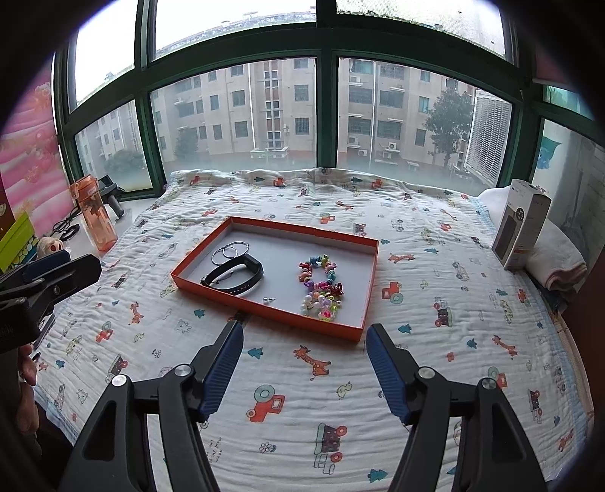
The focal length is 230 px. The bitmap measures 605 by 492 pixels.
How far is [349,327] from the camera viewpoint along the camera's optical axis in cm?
25.7

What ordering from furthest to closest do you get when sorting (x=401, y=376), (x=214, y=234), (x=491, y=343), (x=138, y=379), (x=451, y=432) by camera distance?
(x=214, y=234) → (x=491, y=343) → (x=138, y=379) → (x=451, y=432) → (x=401, y=376)

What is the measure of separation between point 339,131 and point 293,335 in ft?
1.802

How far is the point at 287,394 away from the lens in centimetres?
22.3

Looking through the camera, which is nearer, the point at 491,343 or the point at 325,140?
the point at 491,343

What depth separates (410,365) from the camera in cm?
7.7

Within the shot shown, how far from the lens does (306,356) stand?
0.857ft

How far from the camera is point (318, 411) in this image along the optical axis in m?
0.206

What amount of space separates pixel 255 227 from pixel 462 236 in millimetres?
464

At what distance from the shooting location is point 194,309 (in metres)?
0.315

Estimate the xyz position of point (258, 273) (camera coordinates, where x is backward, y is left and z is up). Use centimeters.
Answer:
(-34.8, 6.8, -1.7)

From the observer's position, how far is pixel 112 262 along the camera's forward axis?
1.350 ft

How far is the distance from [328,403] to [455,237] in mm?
441

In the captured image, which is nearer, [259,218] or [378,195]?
[259,218]

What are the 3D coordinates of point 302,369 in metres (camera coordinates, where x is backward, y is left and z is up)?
(-0.247, 0.001, -0.124)

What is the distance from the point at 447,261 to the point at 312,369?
0.323 meters

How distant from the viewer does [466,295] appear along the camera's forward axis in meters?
0.317

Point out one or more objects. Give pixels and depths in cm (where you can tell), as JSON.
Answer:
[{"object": "bed", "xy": [435, 341], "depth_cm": 26.1}, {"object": "orange tray", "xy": [369, 280]}, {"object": "beaded bracelets", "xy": [321, 288]}]
